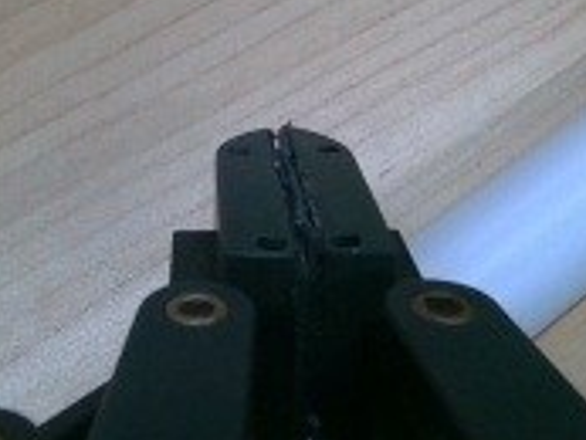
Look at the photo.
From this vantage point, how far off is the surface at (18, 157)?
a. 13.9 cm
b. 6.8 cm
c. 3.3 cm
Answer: a
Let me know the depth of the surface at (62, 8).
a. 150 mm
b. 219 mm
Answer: a
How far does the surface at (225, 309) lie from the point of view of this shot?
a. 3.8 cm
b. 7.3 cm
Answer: b
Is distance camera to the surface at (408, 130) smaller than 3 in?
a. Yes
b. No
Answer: b
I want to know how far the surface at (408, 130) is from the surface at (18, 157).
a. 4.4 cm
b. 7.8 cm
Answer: b
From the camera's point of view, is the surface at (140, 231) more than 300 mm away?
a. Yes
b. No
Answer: b
